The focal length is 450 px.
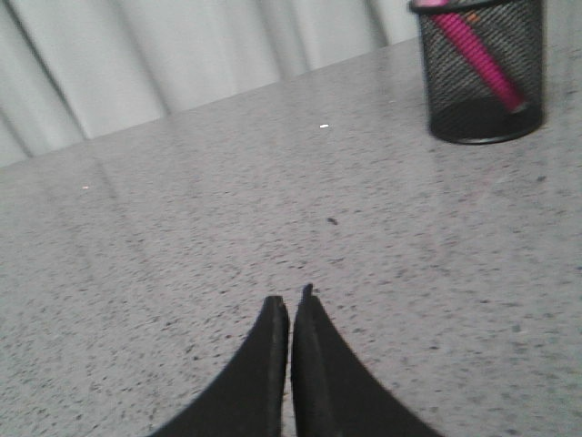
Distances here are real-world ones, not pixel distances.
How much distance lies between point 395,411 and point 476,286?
6.03 inches

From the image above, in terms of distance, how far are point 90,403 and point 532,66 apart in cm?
31.2

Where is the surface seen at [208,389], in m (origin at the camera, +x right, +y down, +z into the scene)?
(-0.013, 0.030, 0.072)

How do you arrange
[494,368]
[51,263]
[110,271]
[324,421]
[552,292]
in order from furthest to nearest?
1. [51,263]
2. [110,271]
3. [552,292]
4. [494,368]
5. [324,421]

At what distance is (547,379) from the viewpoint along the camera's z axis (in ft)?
0.52

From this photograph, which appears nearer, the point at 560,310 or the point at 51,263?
the point at 560,310

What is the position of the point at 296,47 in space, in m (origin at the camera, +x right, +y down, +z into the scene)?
(0.006, -0.199, 0.587)

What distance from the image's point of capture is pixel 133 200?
380mm

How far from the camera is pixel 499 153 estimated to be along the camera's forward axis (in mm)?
297

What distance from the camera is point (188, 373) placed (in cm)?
20.2

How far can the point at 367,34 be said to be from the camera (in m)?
0.59

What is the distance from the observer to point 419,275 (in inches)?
8.61

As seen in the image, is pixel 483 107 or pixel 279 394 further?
pixel 483 107

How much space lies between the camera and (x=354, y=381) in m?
0.07

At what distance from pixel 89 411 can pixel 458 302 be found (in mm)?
168

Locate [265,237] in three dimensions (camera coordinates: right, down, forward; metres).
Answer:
(-0.017, 0.023, 0.282)

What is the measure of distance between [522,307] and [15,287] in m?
0.31

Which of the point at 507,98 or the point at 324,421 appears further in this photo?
the point at 507,98

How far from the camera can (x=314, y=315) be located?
9.9 cm

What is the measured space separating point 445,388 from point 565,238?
10.3 centimetres

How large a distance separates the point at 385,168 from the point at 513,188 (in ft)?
0.28

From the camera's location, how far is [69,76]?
0.52 metres

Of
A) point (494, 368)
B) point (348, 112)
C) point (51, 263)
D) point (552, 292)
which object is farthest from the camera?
point (348, 112)
